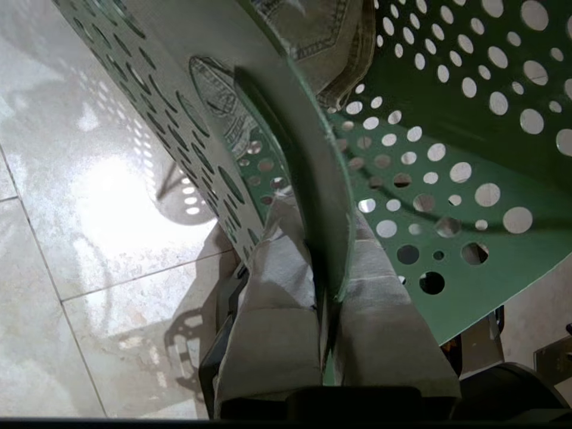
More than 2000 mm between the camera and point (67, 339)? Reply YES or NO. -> NO
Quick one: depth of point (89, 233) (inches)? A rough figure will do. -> About 28 in
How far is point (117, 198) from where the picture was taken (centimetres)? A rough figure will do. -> About 72 cm
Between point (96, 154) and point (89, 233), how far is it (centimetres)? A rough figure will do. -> About 15 cm
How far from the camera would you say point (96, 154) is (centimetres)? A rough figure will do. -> About 70 cm
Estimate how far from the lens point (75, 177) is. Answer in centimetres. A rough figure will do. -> About 69 cm
